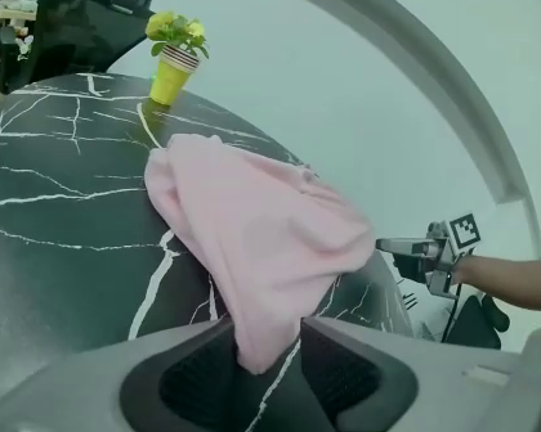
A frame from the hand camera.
Point (241,95) sits deeper in the scene than point (195,120), by 532 mm.
Point (280,67) sits deeper in the scene than point (120,104), by 567 mm.
Point (312,68) sits deeper in the scene than point (94,197), by 650 mm.
In this image, the depth of point (178,166) is roughly 146 mm.
Point (241,95) lies at a distance from point (195,120) of about 672 mm.
